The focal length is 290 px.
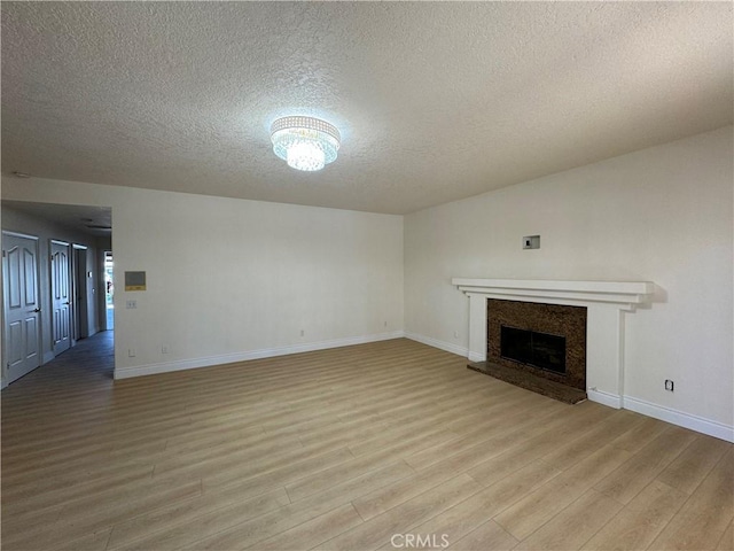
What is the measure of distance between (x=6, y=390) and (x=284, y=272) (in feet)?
12.4

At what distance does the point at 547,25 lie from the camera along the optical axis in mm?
1436

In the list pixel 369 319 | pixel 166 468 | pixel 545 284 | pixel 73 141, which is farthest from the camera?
pixel 369 319

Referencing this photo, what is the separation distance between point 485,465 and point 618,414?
1.86m

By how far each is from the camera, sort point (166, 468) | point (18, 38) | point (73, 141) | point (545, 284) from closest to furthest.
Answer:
1. point (18, 38)
2. point (166, 468)
3. point (73, 141)
4. point (545, 284)

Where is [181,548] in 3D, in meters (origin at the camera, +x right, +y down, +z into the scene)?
(-1.01, 1.48, 1.58)

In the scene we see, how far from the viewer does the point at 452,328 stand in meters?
5.34

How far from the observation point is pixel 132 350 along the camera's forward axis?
13.8 ft

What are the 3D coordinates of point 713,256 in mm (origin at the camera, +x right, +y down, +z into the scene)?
(3108, -170, 2605)

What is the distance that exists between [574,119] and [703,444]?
2961 millimetres

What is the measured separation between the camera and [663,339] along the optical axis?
2904 mm

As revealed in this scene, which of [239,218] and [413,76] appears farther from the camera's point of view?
[239,218]

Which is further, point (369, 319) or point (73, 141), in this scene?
point (369, 319)

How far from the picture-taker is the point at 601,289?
3.17 metres

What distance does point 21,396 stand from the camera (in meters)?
3.53

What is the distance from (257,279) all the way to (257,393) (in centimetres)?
208

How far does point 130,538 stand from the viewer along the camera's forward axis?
1.64 m

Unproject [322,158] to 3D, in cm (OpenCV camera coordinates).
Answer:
(-37, -97, 242)

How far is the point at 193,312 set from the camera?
458 cm

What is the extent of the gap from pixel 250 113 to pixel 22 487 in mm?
3096

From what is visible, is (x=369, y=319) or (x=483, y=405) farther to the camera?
(x=369, y=319)

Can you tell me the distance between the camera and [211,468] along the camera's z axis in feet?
7.30

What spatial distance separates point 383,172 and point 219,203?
2846 millimetres
